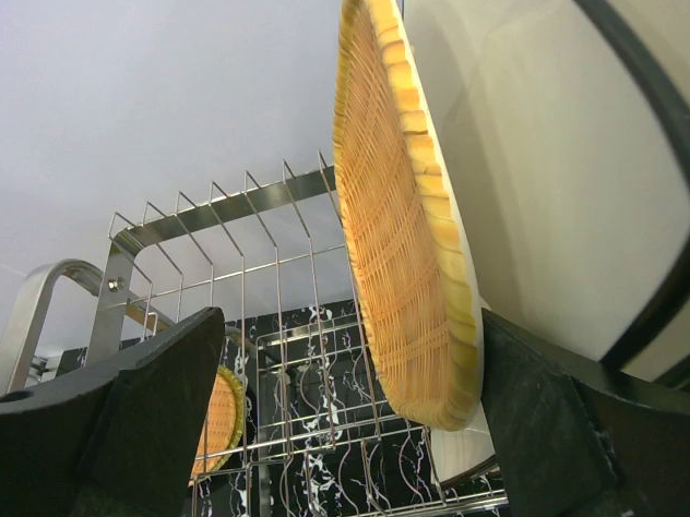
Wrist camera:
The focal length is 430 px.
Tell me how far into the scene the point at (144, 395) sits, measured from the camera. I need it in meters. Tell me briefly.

Approximately 0.094 meters.

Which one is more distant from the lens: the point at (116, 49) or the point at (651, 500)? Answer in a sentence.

It would be the point at (116, 49).

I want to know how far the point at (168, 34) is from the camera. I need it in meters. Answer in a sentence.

Its depth is about 0.334 meters.

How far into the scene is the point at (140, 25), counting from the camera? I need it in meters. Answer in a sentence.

The point at (140, 25) sits about 0.328 meters away.

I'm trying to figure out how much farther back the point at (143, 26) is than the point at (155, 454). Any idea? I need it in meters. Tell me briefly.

Looks like 0.230 meters.

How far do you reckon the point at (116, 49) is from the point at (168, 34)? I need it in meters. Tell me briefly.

0.046 meters or so.

